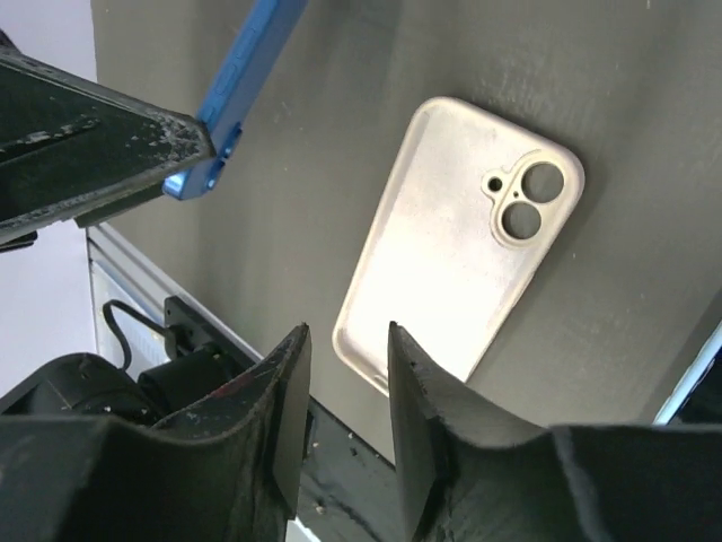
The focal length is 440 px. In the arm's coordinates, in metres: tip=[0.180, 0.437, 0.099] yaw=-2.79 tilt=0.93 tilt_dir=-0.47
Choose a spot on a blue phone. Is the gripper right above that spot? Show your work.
Blue phone: at (269, 25)
Where the gripper would land: (471, 286)
Gap right in the image ≈ -0.043 m
Gap up in the image ≈ 0.103 m
Image right, in the arm's axes = (cos(yaw), sin(yaw)) = (cos(-2.79), sin(-2.79)) = (-0.939, -0.344)
Image up, in the arm's axes = (-sin(yaw), cos(yaw)) = (0.344, -0.939)
Move = gap right * image right + gap up * image up = -0.043 * (-0.939, -0.344) + 0.103 * (0.344, -0.939) = (0.076, -0.082) m
New position = tip + move = (0.180, 0.437) + (0.076, -0.082) = (0.256, 0.355) m
Distance to move = sqrt(0.076^2 + (-0.082)^2) = 0.112 m
Lined up (within 0.02 m)? 0.112 >= 0.02, so no
